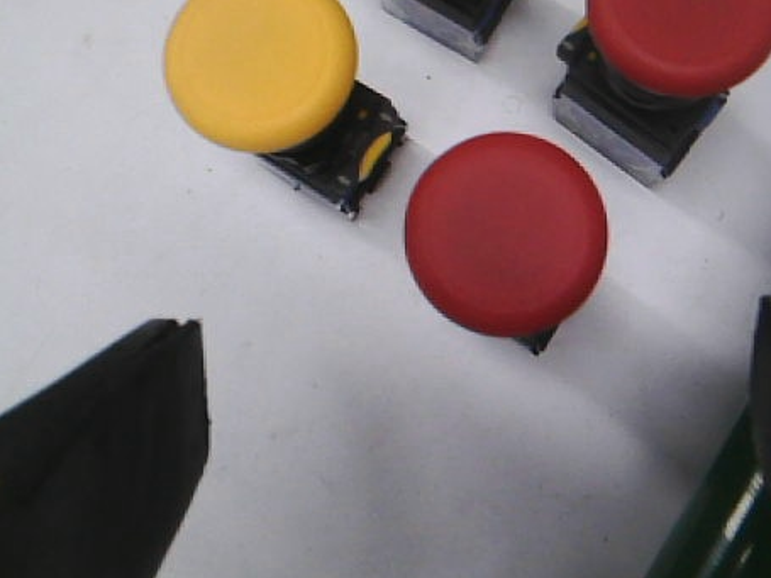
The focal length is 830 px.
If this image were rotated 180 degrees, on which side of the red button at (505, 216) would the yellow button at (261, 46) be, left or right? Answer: right
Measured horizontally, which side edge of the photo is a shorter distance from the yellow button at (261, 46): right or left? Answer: left
